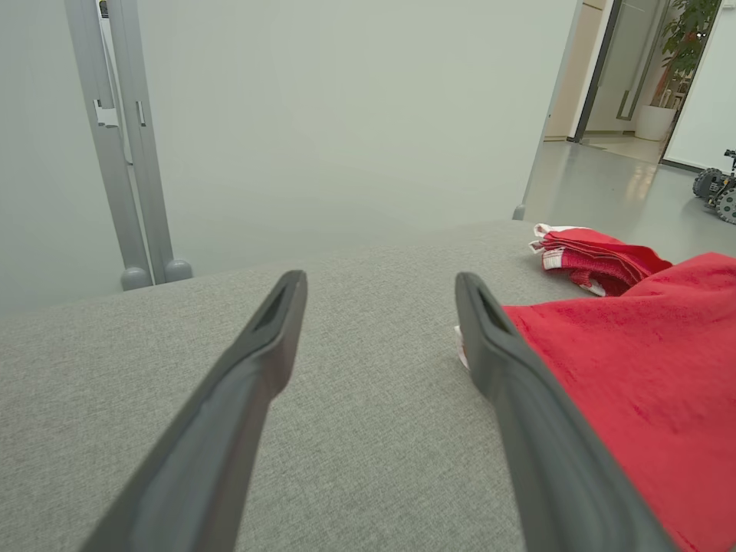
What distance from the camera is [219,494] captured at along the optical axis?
0.058 m

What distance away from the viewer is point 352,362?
284 millimetres

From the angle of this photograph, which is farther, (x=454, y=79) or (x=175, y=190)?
(x=454, y=79)

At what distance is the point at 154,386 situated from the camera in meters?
0.248

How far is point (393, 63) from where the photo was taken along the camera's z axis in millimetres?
720

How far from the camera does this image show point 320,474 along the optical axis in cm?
20.8

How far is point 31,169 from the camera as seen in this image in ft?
1.632

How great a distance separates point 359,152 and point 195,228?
0.353m

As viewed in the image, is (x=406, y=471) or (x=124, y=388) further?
(x=124, y=388)

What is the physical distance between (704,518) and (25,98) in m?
0.778

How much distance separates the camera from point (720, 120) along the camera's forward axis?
2.914 meters

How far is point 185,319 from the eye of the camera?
31.8 cm

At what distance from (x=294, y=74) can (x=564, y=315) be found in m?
0.578

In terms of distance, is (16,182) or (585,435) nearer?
(585,435)

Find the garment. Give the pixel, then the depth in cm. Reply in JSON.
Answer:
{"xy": [684, 383], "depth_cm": 25.2}

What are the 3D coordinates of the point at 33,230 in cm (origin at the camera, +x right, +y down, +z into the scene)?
(-49.0, -6.7, 52.9)

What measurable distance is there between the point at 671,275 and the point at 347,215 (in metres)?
0.622

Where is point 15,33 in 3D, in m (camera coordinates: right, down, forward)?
(-0.436, -0.300, 0.426)
